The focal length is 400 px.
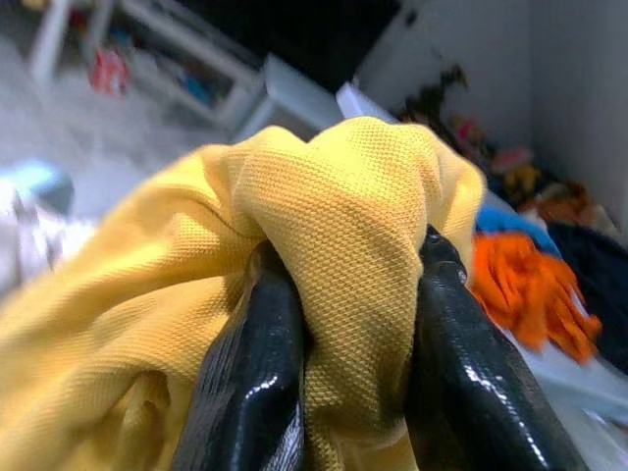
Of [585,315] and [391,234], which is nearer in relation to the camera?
[391,234]

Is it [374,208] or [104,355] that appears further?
[104,355]

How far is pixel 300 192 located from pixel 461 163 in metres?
0.067

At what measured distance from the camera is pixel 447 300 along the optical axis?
0.209 feet

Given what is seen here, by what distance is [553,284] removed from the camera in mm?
505

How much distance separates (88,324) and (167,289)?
0.090ft

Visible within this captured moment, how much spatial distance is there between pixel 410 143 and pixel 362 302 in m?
0.035

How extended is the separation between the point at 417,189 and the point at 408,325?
2.5 cm

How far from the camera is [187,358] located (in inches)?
3.14

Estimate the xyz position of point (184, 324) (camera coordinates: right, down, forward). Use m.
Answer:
(-0.029, 0.019, 0.086)

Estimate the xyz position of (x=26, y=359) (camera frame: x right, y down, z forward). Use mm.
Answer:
(-79, 34, 108)

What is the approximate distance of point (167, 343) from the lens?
83mm

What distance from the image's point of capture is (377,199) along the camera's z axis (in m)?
0.068

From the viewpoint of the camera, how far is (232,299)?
0.305 ft

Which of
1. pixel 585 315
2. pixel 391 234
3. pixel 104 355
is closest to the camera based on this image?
pixel 391 234

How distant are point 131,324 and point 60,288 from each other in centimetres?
3.4

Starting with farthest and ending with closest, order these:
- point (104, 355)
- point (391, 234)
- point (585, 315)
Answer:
point (585, 315)
point (104, 355)
point (391, 234)

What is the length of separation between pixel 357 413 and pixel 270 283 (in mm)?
26

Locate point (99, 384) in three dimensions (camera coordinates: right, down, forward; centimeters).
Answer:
(-4.8, 3.3, 8.7)

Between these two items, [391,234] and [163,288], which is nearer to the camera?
[391,234]

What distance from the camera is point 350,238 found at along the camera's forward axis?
6.6 cm

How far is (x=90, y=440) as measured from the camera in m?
0.096

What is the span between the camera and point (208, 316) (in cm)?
8.8
